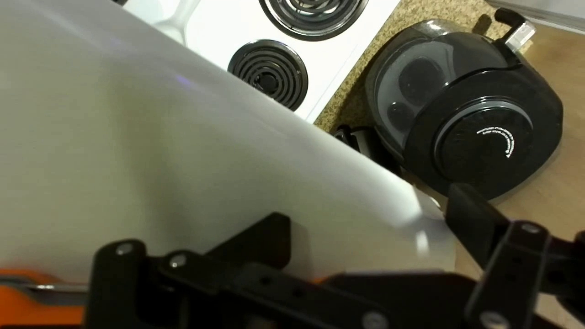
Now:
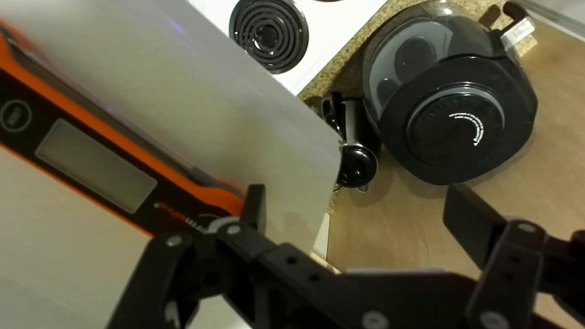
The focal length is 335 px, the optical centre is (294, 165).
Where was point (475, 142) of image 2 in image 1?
[508, 154]
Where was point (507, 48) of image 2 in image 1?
[516, 55]
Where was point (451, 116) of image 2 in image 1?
[479, 132]
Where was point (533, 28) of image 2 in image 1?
[533, 31]
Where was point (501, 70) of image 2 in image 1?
[520, 78]
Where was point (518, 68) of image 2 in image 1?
[535, 73]
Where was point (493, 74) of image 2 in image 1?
[513, 84]
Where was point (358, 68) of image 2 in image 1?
[361, 98]
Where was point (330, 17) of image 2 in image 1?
[325, 54]
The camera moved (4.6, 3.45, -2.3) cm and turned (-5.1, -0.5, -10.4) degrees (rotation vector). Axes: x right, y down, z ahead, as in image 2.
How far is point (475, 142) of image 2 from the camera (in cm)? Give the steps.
Same point in image 1: (508, 154)
Lens distortion: small
With the camera's turn undone = (508, 154) rotated by (5.1, 0.5, 10.4) degrees = (514, 164)
Shift in x = 514 − 475 = 39 px
Pixels from centre = 514 − 294 = 220 px
Depth = (focal length × move right − pixels from centre × move ahead) ÷ shift = (335 × 4.6 − 220 × (-2.3)) ÷ 39 = (1541 − (-506)) ÷ 39 = 2047 ÷ 39 = 52.5 cm
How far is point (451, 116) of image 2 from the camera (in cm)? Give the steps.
Same point in image 1: (479, 132)
Lens distortion: small
With the camera's turn undone = (479, 132) rotated by (5.1, 0.5, 10.4) degrees = (490, 136)
Shift in x = 490 − 451 = 39 px
Pixels from centre = 490 − 294 = 196 px
Depth = (focal length × move right − pixels from centre × move ahead) ÷ shift = (335 × 4.6 − 196 × (-2.3)) ÷ 39 = (1541 − (-450.8)) ÷ 39 = 1991.8 ÷ 39 = 51.1 cm
